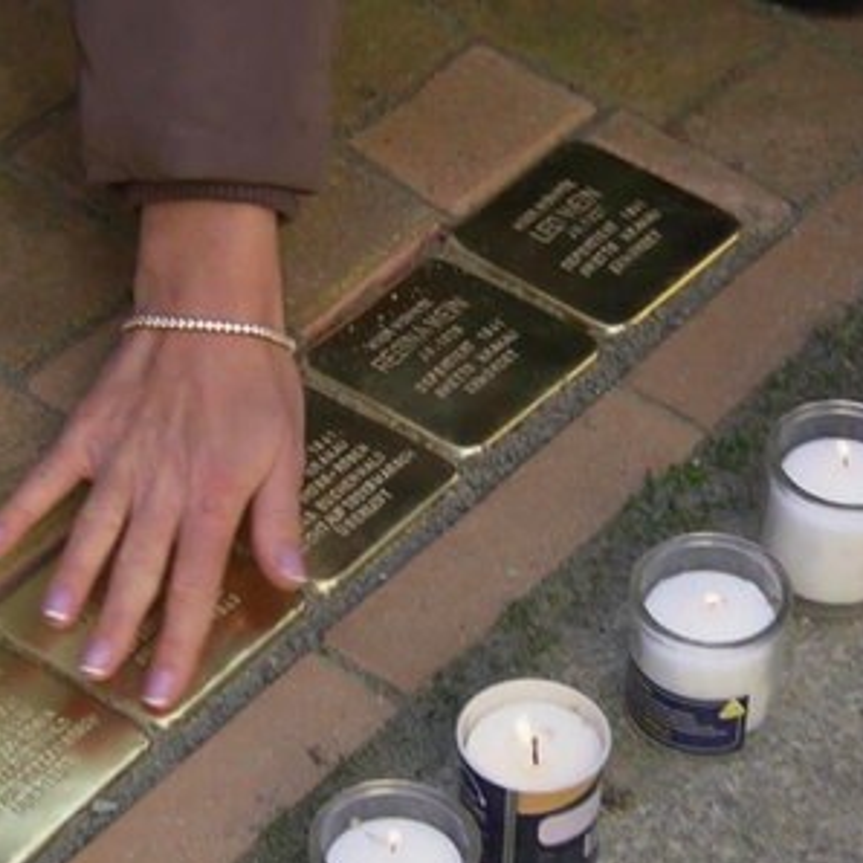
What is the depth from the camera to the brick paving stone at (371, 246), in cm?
272.9
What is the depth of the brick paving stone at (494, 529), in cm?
250.8
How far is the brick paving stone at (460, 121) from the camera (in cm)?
282.8
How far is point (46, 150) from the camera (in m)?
2.818
